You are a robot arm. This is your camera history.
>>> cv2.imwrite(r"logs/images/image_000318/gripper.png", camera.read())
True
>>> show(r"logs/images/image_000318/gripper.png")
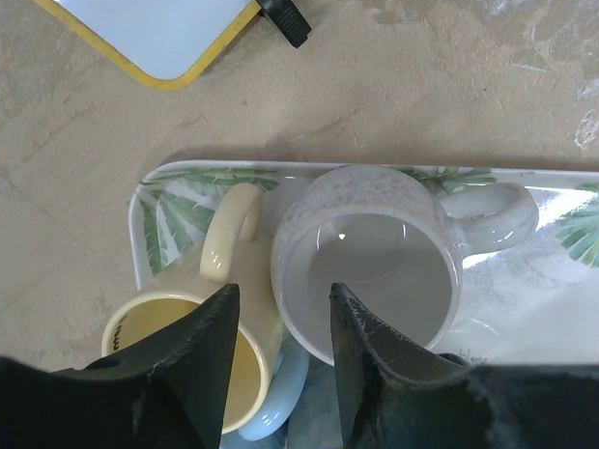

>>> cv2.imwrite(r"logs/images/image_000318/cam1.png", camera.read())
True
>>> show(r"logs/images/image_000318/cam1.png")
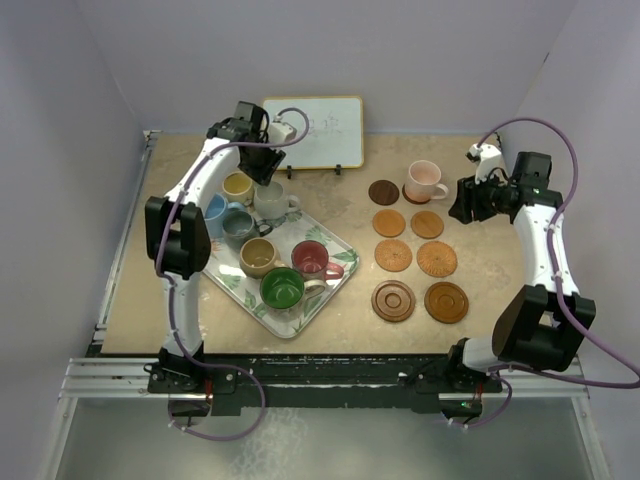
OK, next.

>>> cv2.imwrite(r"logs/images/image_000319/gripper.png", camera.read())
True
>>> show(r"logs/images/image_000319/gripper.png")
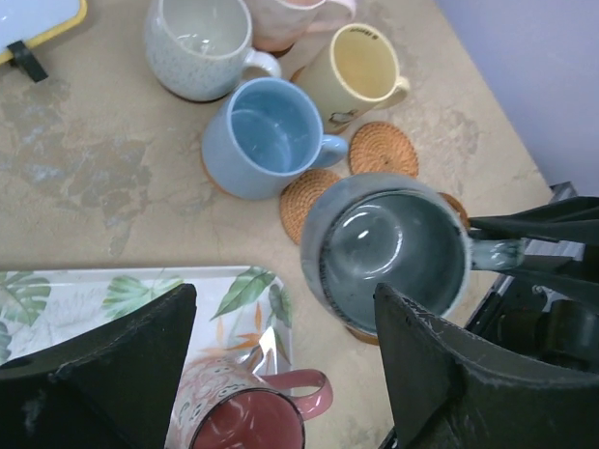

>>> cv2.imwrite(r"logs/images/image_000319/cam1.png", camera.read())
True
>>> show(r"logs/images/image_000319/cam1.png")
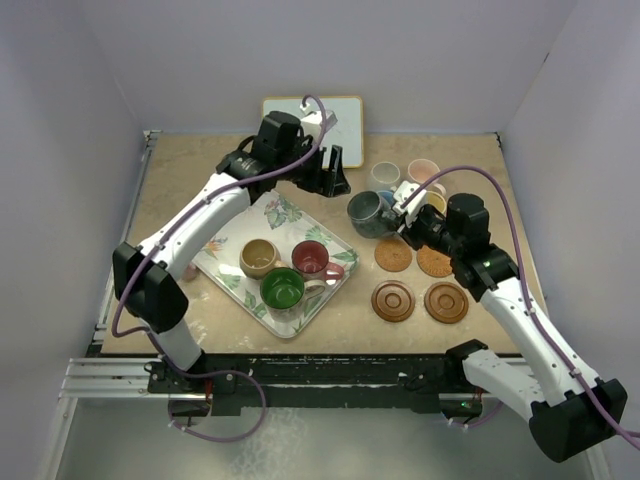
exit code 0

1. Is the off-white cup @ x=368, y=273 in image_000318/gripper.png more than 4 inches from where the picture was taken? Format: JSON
{"result": true}
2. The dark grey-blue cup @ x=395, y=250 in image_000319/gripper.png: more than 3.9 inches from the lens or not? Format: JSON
{"result": true}
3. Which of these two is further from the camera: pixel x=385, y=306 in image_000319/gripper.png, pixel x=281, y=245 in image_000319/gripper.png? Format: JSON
{"result": "pixel x=281, y=245 in image_000319/gripper.png"}
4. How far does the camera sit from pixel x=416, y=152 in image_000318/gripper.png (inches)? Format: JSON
{"result_in": 9.0}
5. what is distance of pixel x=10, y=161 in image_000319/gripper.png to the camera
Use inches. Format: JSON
{"result_in": 12.9}
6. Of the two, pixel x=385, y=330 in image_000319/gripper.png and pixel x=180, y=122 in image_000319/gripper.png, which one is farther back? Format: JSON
{"result": "pixel x=180, y=122 in image_000319/gripper.png"}
